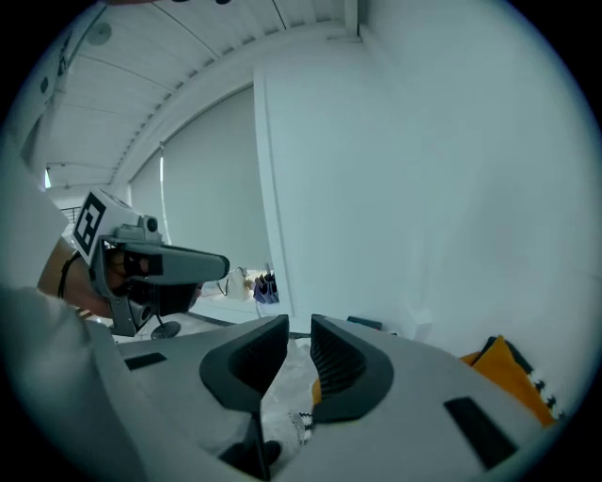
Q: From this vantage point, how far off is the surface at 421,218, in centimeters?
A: 79.1cm
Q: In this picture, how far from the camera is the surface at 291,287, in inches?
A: 44.1in
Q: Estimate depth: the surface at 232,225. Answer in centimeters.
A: 132.3cm
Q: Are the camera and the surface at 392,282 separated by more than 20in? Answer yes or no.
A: yes
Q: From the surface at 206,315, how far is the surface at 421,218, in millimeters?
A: 2233mm
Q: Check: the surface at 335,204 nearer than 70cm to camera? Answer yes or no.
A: no
